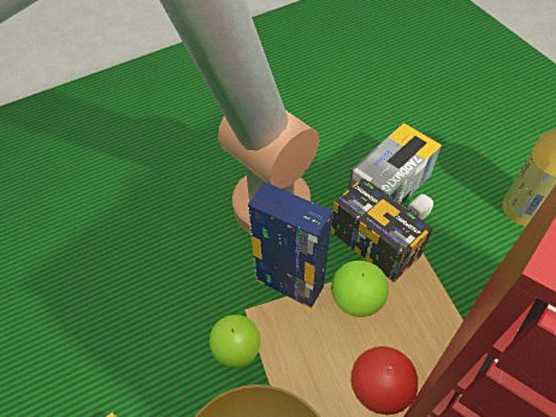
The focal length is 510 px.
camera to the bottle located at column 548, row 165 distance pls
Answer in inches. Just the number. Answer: 26.9
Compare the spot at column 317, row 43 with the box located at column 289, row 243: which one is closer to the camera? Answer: box located at column 289, row 243
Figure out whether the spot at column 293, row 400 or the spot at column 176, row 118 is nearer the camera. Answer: spot at column 293, row 400
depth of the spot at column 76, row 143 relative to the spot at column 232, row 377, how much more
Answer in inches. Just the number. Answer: 9.7
